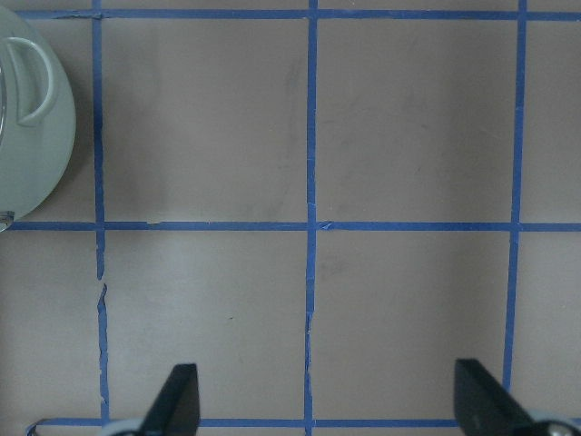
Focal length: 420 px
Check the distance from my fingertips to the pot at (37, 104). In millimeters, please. Measured from the fingertips, the pot at (37, 104) is 354 mm away.
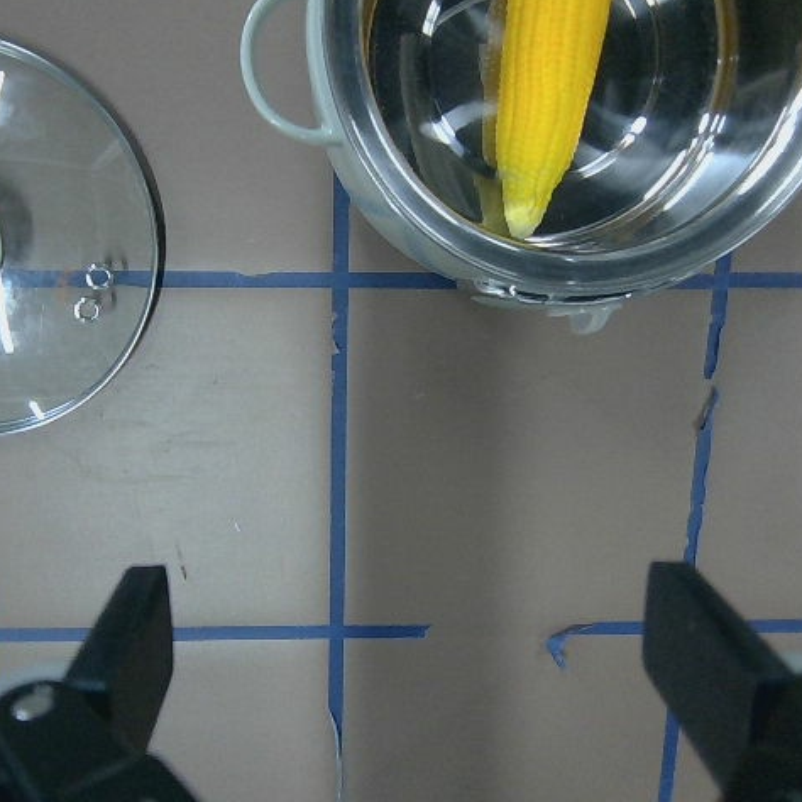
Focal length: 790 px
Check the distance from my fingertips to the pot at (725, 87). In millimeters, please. Measured from the fingertips, the pot at (725, 87) is 357 mm away.
